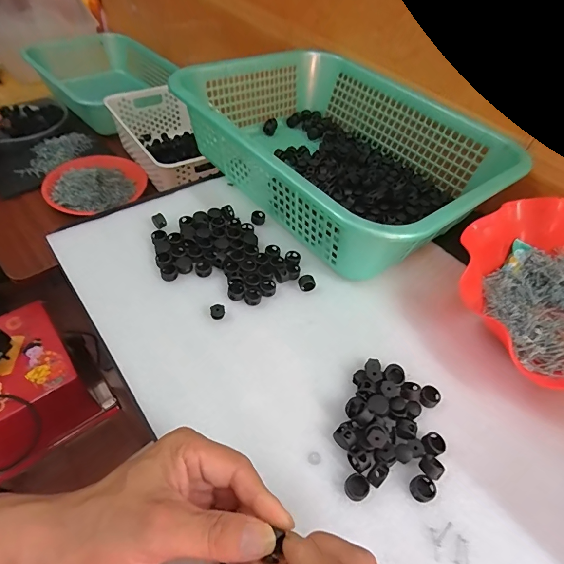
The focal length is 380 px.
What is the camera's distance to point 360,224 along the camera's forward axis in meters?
0.323

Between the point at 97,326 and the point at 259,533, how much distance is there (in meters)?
0.240

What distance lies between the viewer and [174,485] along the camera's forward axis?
21.5cm

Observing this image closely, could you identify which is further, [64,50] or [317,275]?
[64,50]

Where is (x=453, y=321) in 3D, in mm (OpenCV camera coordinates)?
(177, 41, 387)

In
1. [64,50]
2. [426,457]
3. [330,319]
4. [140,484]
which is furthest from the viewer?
[64,50]

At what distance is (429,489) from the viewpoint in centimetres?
27.8

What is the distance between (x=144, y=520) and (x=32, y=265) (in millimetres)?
605

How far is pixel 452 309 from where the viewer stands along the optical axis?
39.7 centimetres

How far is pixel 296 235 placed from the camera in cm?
43.1

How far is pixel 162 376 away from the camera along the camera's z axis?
32.6cm

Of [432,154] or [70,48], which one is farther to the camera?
[70,48]

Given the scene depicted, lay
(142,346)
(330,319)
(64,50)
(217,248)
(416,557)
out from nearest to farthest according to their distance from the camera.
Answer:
(416,557)
(142,346)
(330,319)
(217,248)
(64,50)

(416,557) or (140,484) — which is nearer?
(140,484)

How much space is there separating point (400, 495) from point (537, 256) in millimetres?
295

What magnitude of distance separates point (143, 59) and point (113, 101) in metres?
0.456

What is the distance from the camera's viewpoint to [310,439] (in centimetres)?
30.0

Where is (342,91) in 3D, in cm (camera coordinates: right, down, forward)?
(9.8, -31.1, 61.2)

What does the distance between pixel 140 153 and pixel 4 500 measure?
799mm

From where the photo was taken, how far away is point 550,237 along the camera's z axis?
42.2cm

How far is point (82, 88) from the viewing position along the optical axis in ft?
3.670

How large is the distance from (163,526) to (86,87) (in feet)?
4.218

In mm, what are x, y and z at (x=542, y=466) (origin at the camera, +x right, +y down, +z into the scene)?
(209, 148, 301)
